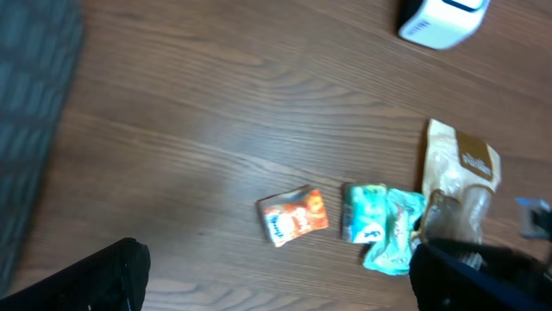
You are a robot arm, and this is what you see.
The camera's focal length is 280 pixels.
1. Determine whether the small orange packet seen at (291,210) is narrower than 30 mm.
no
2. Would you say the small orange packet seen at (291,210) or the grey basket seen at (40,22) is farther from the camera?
the small orange packet
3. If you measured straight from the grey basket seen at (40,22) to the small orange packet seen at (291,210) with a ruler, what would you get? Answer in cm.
27.5 cm
